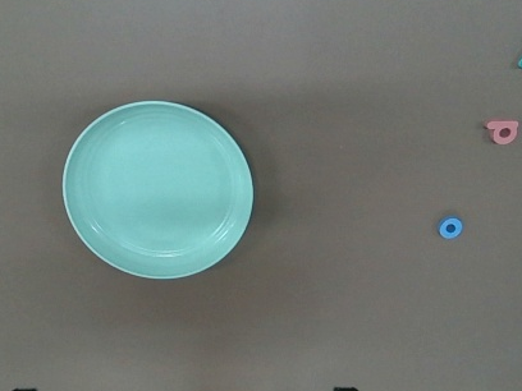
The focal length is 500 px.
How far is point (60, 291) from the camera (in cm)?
59.4
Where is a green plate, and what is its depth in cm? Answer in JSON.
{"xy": [156, 187], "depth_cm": 53.8}
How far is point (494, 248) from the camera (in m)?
0.569
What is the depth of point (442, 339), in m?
0.618
